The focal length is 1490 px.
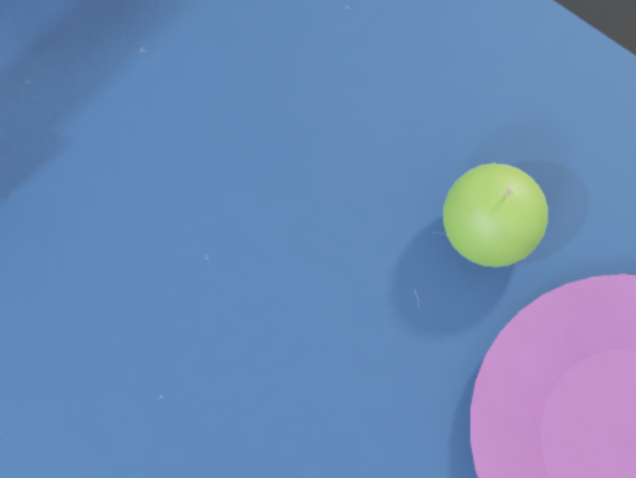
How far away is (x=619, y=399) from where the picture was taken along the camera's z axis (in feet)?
3.015

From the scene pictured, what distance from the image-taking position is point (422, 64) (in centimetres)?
100.3

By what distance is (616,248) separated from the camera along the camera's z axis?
0.965 meters

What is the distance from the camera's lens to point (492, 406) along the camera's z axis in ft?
2.943

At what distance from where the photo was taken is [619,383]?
0.923 metres

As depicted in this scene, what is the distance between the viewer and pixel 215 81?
38.51 inches
